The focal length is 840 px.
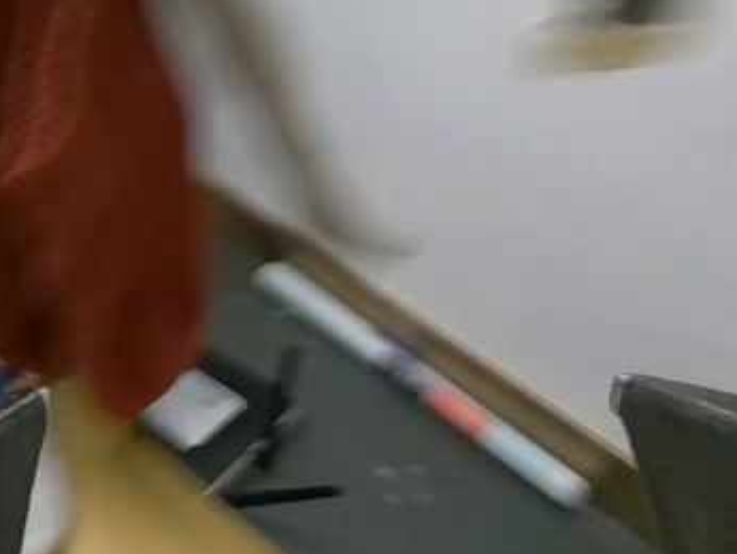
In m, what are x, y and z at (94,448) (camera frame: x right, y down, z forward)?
(-0.105, 0.066, 0.307)

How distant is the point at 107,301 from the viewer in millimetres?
263

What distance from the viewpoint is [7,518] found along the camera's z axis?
85 mm

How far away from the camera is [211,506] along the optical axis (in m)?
0.299

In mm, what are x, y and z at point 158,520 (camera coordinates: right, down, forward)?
(-75, 88, 289)

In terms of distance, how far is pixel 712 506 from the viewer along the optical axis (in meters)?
0.087

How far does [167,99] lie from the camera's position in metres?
0.249

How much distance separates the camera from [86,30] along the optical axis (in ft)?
0.704

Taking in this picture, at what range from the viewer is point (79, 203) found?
234 millimetres

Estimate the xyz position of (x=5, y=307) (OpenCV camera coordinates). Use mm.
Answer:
(-127, 11, 278)

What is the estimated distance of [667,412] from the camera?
98 mm

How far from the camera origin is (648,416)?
103 mm
